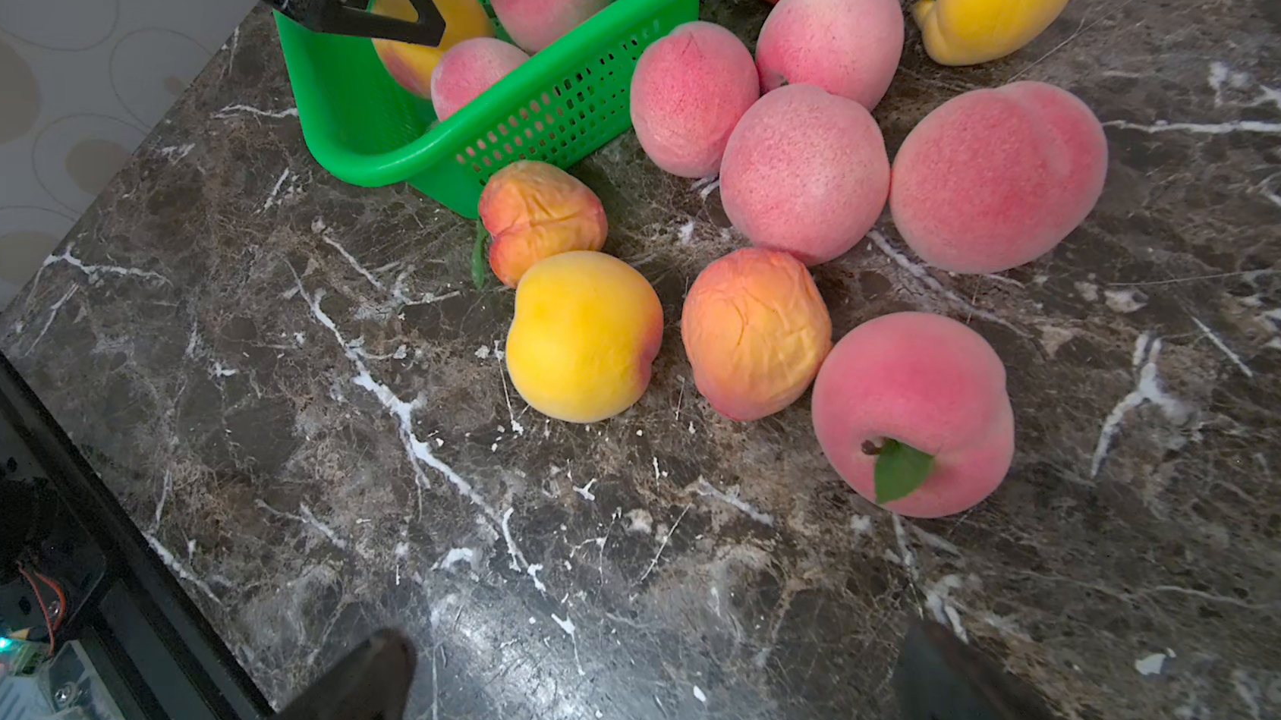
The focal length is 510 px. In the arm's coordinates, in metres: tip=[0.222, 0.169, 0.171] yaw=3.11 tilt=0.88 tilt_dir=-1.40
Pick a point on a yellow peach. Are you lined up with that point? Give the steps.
Yellow peach: at (755, 315)
Going straight down, the gripper lands at: (743, 612)
Error right in the picture ≈ 0.019 m
Error up in the picture ≈ 0.109 m
Picture right, in the arm's axes = (cos(yaw), sin(yaw)) = (cos(3.11), sin(3.11)) = (-1.000, 0.032)
Picture up, in the arm's axes = (-sin(yaw), cos(yaw)) = (-0.032, -1.000)
Move = error right × picture right + error up × picture up = 0.019 × (-1.000, 0.032) + 0.109 × (-0.032, -1.000) = (-0.022, -0.108) m
Goal = tip + move = (0.222, 0.169) + (-0.022, -0.108) = (0.200, 0.061) m
Length of the move = √((-0.022)² + (-0.108)²) = 0.110 m
Lined up (within 0.02 m)? 0.110 ≥ 0.02, so no
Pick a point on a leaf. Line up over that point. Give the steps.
Leaf: at (901, 466)
Going straight down, the gripper lands at: (743, 612)
Error right in the picture ≈ 0.066 m
Error up in the picture ≈ 0.048 m
Picture right, in the arm's axes = (cos(yaw), sin(yaw)) = (cos(3.11), sin(3.11)) = (-1.000, 0.032)
Picture up, in the arm's axes = (-sin(yaw), cos(yaw)) = (-0.032, -1.000)
Move = error right × picture right + error up × picture up = 0.066 × (-1.000, 0.032) + 0.048 × (-0.032, -1.000) = (-0.068, -0.046) m
Goal = tip + move = (0.222, 0.169) + (-0.068, -0.046) = (0.154, 0.123) m
Length of the move = √((-0.068)² + (-0.046)²) = 0.082 m
Lined up before the move (within 0.02 m)? 0.082 ≥ 0.02, so no
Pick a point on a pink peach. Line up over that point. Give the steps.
Pink peach: at (998, 179)
Going straight down, the gripper lands at: (743, 612)
Error right in the picture ≈ 0.118 m
Error up in the picture ≈ 0.153 m
Picture right, in the arm's axes = (cos(yaw), sin(yaw)) = (cos(3.11), sin(3.11)) = (-1.000, 0.032)
Picture up, in the arm's axes = (-sin(yaw), cos(yaw)) = (-0.032, -1.000)
Move = error right × picture right + error up × picture up = 0.118 × (-1.000, 0.032) + 0.153 × (-0.032, -1.000) = (-0.123, -0.149) m
Goal = tip + move = (0.222, 0.169) + (-0.123, -0.149) = (0.099, 0.020) m
Length of the move = √((-0.123)² + (-0.149)²) = 0.193 m
Lined up before the move (within 0.02 m)? 0.193 ≥ 0.02, so no
